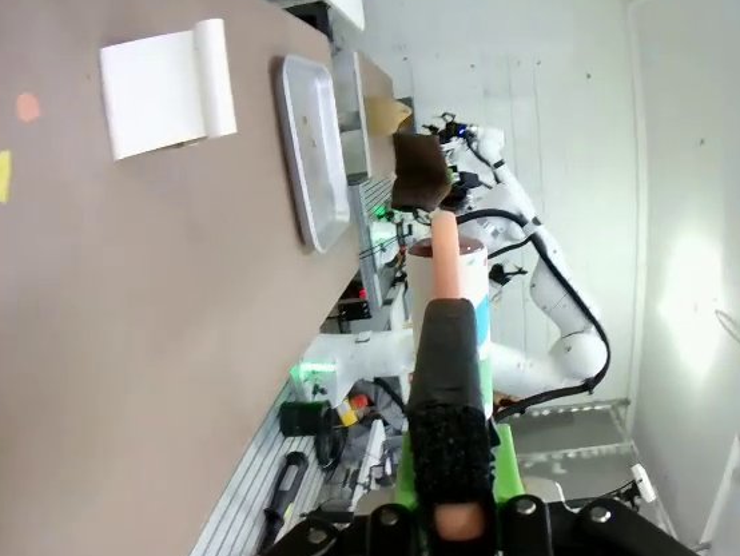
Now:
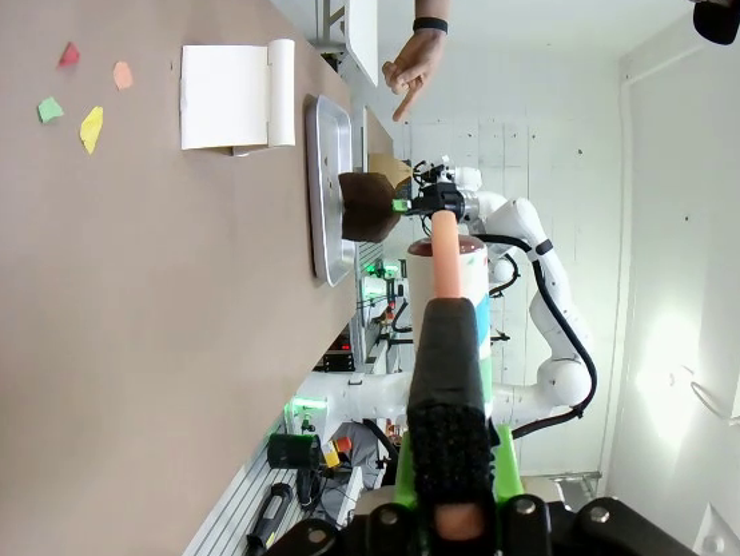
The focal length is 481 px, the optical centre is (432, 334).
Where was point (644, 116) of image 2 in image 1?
[652, 38]
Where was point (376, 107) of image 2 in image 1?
[367, 48]
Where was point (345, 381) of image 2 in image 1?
[352, 340]
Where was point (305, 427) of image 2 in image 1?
[316, 391]
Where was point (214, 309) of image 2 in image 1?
[180, 314]
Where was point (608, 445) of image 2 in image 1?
[635, 372]
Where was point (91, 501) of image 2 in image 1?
[70, 545]
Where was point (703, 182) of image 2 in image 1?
[717, 104]
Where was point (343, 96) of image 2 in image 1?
[320, 49]
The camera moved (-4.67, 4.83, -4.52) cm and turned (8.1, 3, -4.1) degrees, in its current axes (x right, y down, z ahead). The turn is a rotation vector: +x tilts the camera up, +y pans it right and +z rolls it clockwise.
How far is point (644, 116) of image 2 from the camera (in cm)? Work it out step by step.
In image 1: (652, 38)
Lens distortion: too large to triangulate
Depth by eye: about 346.2 cm
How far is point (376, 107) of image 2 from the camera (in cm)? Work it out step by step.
In image 1: (367, 48)
Lens distortion: too large to triangulate
Depth by eye: about 415.8 cm
